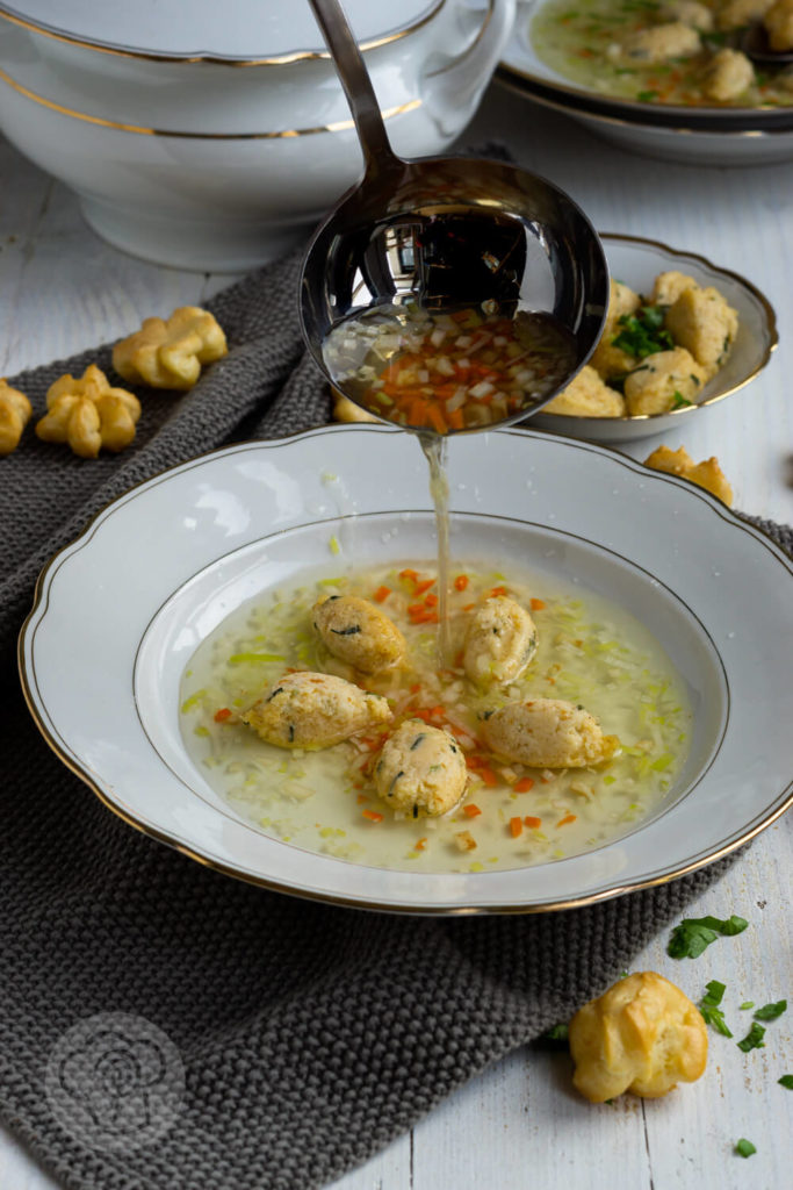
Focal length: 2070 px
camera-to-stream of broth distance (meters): 0.609
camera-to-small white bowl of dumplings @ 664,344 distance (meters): 0.720
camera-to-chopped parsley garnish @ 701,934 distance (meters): 0.551
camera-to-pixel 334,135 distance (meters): 0.725
